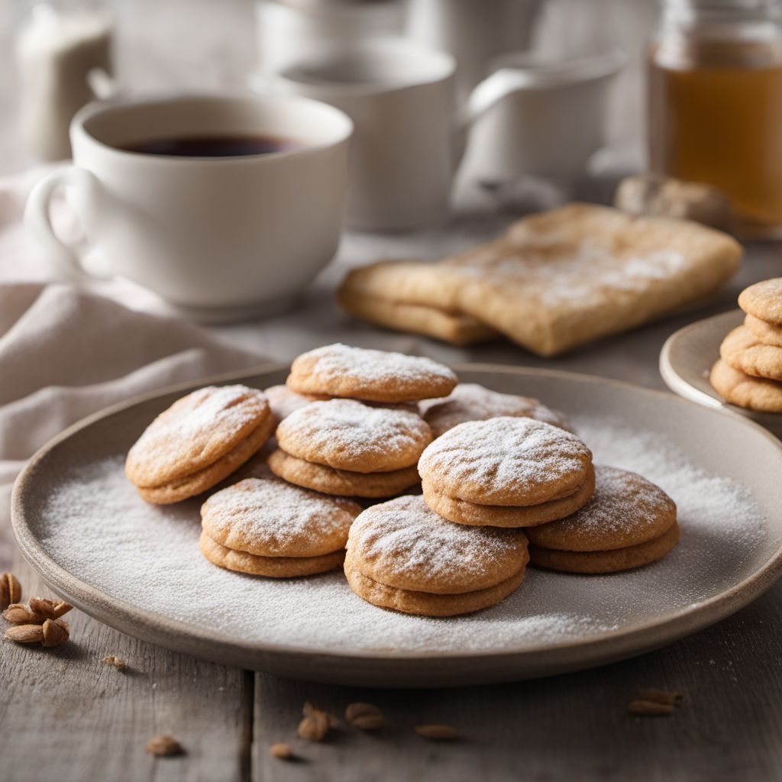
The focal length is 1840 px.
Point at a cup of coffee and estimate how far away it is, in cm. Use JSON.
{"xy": [203, 198], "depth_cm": 77.6}
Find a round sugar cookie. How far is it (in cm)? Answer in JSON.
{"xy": [431, 549], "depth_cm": 53.5}
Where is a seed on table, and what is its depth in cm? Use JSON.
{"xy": [650, 709], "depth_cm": 51.6}
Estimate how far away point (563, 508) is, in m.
0.55
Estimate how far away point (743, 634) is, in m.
0.56
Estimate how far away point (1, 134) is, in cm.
112.2
